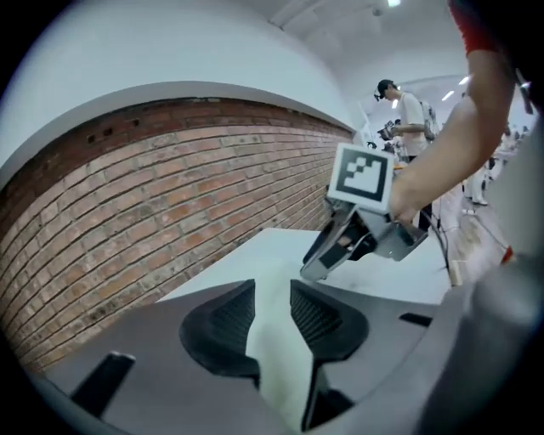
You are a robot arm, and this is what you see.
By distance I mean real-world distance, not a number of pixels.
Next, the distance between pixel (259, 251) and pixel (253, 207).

Roughly 28.1 centimeters in a straight line.

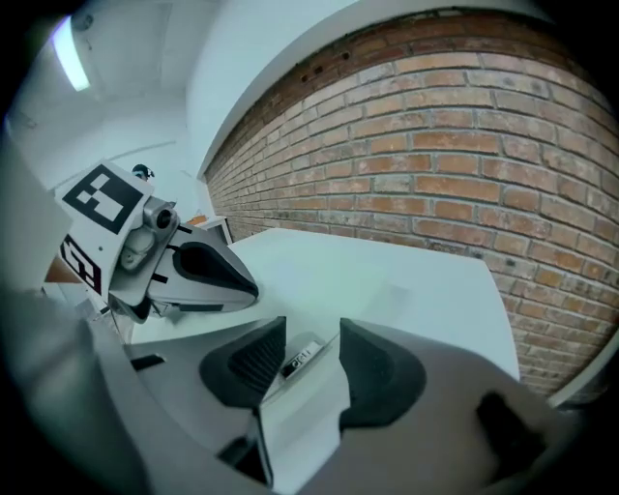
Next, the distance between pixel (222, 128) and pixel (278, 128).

Roughly 52.9 centimeters in a straight line.

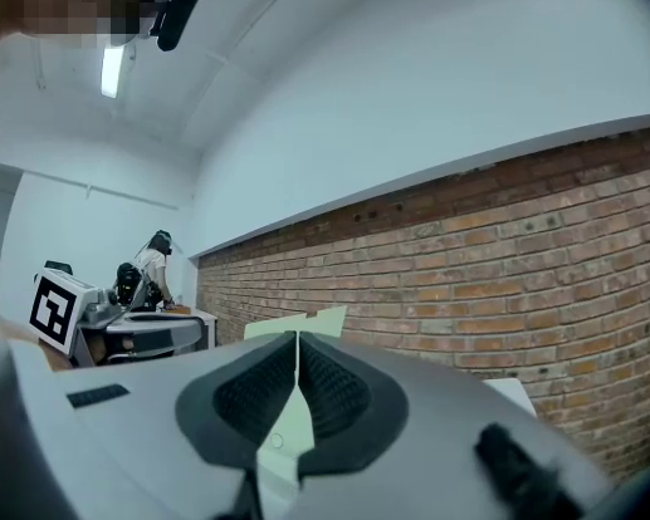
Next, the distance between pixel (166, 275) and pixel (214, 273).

Roughly 89.4 centimeters in a straight line.

